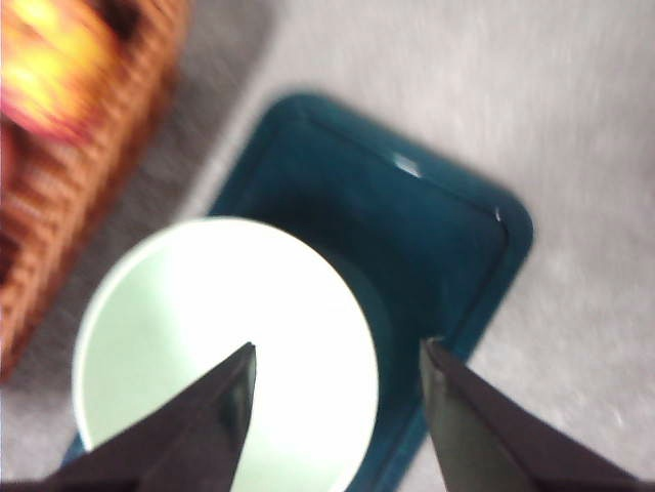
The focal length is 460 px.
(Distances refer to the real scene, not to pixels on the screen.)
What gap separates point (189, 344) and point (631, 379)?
219mm

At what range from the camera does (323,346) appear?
232mm

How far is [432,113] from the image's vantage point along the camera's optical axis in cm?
25.2

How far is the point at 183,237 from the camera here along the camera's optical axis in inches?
8.03

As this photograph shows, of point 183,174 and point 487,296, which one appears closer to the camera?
point 487,296

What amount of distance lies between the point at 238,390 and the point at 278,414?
0.488 feet

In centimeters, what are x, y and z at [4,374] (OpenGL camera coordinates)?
(-19.1, -7.5, -26.6)

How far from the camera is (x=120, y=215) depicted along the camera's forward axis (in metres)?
0.274

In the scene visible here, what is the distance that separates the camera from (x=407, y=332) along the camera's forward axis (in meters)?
0.238

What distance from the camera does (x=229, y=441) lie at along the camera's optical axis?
0.101 metres

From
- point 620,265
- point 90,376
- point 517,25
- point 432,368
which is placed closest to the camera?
point 432,368

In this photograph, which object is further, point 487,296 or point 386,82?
point 386,82

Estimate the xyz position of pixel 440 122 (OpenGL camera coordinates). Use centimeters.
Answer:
(5.6, 6.6, -25.1)

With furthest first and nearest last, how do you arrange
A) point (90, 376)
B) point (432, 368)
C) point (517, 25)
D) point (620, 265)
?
point (517, 25) → point (620, 265) → point (90, 376) → point (432, 368)

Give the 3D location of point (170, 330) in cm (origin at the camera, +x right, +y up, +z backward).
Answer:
(-8.3, -4.3, -23.2)

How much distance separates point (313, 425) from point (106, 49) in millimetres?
211

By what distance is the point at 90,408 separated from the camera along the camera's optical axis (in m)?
0.202

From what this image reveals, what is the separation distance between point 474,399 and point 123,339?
0.176 m

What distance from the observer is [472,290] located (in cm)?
23.5

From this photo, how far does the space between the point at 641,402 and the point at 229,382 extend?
21.2 centimetres

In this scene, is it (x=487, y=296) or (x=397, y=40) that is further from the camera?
(x=397, y=40)

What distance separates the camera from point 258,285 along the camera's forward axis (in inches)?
9.29

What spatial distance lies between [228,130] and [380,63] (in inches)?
3.72
